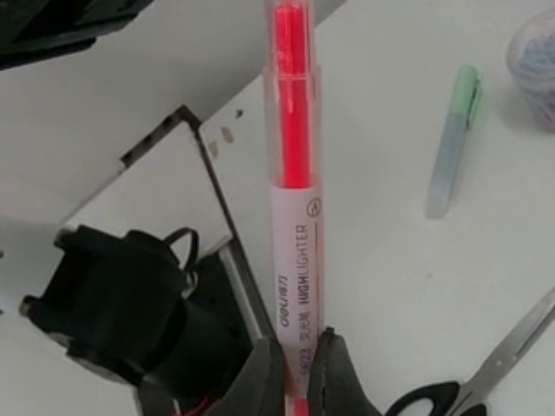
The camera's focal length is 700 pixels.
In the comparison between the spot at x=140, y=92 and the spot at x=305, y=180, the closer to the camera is the spot at x=305, y=180.
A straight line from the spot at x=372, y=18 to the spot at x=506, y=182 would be 0.251 metres long.
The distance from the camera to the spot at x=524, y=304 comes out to 0.393 metres.
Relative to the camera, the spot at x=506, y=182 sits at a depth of 0.448 metres.
